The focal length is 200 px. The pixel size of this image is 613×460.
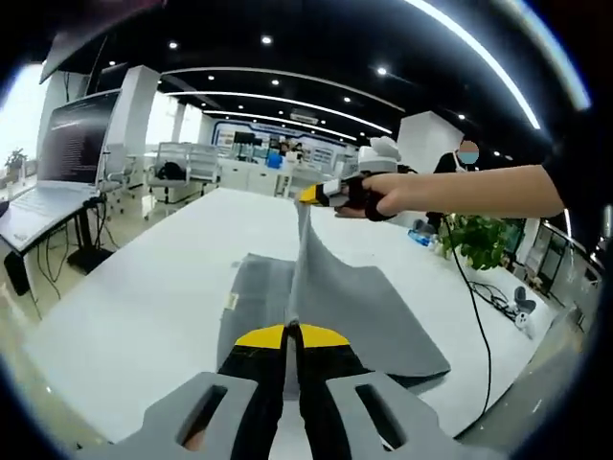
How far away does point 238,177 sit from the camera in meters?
2.687

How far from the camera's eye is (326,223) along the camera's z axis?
89.1cm

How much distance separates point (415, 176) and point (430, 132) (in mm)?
3597

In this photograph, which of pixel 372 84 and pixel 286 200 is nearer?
pixel 286 200

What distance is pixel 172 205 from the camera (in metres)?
2.520

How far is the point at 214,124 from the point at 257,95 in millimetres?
1884

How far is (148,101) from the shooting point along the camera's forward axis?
2.649 meters

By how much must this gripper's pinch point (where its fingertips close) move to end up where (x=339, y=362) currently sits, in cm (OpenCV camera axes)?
(1.9, 0.3, -5.3)

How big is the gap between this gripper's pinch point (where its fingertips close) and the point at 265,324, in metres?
0.195

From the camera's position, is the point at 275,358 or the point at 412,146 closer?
the point at 275,358

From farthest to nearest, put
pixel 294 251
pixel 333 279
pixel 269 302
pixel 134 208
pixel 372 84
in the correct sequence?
pixel 372 84, pixel 134 208, pixel 294 251, pixel 333 279, pixel 269 302

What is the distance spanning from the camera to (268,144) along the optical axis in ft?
17.307

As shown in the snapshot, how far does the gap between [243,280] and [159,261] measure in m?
0.189

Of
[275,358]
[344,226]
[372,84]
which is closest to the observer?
[275,358]

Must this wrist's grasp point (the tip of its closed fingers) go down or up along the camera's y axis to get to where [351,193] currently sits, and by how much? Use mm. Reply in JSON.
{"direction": "up", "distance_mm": 116}

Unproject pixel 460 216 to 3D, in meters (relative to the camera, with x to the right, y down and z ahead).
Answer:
(0.774, -0.083, 0.755)

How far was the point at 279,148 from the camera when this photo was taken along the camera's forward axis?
17.218 ft

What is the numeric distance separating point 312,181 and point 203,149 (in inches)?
65.59

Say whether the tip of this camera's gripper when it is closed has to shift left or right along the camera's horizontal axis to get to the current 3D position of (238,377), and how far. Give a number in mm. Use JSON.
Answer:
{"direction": "left", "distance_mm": 20}

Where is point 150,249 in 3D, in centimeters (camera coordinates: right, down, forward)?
(-34.1, 3.7, 37.3)

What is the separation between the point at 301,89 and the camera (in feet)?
13.126

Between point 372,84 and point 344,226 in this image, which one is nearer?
point 344,226

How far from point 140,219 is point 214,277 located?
252.5cm

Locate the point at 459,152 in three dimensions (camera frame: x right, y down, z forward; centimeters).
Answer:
(141.0, -71.3, 128.0)

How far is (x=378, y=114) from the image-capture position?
13.830 feet

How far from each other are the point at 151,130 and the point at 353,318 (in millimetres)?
5510

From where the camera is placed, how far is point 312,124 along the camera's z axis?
5171 millimetres
